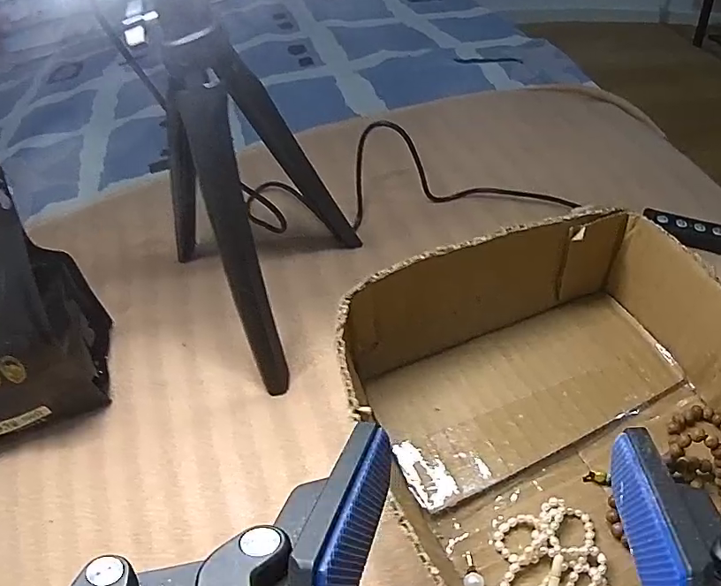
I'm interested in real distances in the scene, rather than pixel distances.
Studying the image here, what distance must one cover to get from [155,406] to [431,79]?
42.4 cm

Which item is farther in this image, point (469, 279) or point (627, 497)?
point (469, 279)

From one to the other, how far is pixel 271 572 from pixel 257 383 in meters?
0.22

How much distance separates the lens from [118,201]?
41.7 cm

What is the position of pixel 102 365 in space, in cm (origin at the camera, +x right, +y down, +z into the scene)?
(-15.3, 4.0, 29.2)

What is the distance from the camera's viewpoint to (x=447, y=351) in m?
0.28

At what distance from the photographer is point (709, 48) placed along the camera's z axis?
145.3cm

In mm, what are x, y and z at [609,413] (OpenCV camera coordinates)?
(117, 58, 237)

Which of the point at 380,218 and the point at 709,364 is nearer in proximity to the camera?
the point at 709,364

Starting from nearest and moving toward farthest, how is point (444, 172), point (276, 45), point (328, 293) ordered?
point (328, 293) < point (444, 172) < point (276, 45)

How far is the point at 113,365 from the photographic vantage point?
11.86 inches

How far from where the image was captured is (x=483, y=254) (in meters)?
0.25

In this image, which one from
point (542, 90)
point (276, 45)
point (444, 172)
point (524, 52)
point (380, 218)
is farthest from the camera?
point (276, 45)

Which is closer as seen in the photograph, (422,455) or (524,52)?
(422,455)

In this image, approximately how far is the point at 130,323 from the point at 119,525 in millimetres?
132

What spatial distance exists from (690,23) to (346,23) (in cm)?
169.8

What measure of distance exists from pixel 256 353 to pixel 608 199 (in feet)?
0.88

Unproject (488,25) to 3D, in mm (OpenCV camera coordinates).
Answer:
(159, -372, 676)

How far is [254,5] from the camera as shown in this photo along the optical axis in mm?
806

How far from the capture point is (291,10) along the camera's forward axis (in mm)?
766

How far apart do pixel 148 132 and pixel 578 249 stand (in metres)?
0.45

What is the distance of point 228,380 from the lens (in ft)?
0.94

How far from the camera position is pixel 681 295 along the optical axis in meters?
0.24
